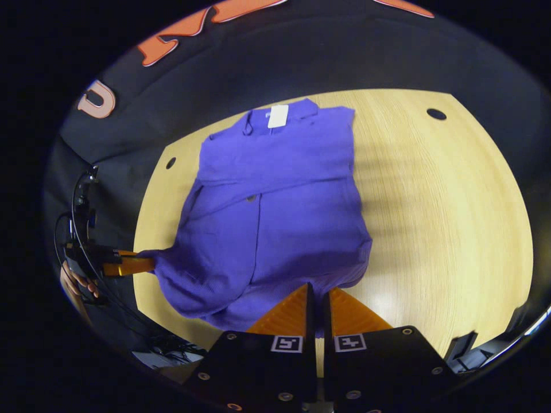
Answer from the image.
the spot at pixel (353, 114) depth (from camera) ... 34 centimetres
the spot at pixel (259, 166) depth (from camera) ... 37 centimetres
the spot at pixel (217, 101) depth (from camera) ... 45 centimetres
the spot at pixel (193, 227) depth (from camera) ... 37 centimetres
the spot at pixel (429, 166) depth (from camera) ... 25 centimetres
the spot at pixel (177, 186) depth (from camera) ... 50 centimetres
